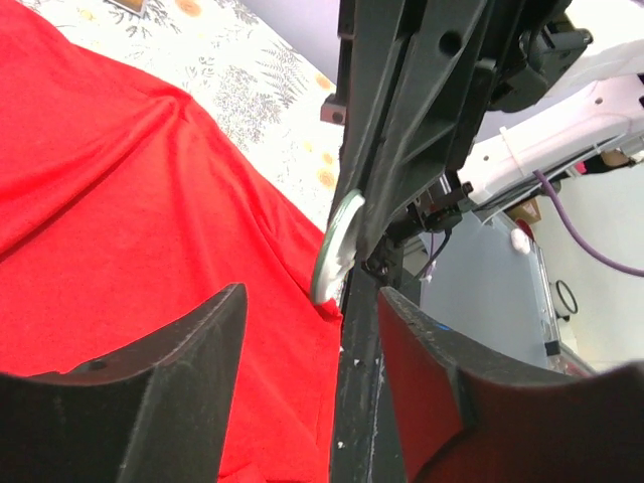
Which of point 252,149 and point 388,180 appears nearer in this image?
point 388,180

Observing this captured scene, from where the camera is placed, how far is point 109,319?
0.309 metres

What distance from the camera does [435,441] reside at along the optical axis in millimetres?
78

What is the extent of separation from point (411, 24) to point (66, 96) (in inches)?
13.96

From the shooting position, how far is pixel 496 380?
61mm

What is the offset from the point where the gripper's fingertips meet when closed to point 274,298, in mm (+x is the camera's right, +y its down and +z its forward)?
(-41, 38, 267)

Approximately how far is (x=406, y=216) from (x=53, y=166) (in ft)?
1.378

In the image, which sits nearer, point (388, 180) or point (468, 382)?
point (468, 382)

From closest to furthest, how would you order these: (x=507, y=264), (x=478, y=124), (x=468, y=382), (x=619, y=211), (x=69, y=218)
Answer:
1. (x=468, y=382)
2. (x=478, y=124)
3. (x=69, y=218)
4. (x=507, y=264)
5. (x=619, y=211)

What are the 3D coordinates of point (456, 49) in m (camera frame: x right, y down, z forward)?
(0.051, -0.070, 0.140)

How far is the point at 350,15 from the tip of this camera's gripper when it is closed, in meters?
0.118

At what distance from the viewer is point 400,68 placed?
14.5 cm

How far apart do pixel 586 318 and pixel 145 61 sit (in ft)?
8.183

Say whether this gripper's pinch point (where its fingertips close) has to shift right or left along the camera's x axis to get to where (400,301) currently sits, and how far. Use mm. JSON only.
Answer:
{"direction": "right", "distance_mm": 28}

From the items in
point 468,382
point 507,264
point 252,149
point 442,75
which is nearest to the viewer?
point 468,382

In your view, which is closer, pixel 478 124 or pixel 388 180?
pixel 388 180

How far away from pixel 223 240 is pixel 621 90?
433mm

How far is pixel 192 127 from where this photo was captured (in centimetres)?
43.7

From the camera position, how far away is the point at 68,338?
287mm

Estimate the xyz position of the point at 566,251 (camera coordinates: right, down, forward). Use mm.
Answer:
(1575, 37, 2444)

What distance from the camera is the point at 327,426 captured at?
1.291 feet

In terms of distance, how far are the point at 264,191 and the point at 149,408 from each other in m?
0.405

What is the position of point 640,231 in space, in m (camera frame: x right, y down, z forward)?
(1.802, -0.073, 2.152)

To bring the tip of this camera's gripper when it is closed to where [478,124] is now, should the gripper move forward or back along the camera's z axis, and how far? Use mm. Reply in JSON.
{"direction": "forward", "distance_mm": 29}

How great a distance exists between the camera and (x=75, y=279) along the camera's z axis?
1.008ft

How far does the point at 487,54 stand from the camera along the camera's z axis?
17.0 centimetres

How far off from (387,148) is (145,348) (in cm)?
10.2
